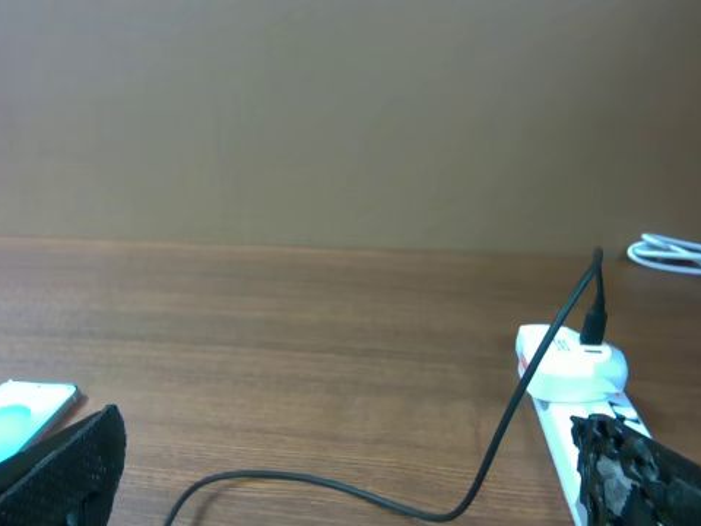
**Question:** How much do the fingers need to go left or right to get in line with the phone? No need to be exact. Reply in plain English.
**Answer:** Should be 248 mm left.

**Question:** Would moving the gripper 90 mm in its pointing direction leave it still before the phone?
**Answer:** Yes.

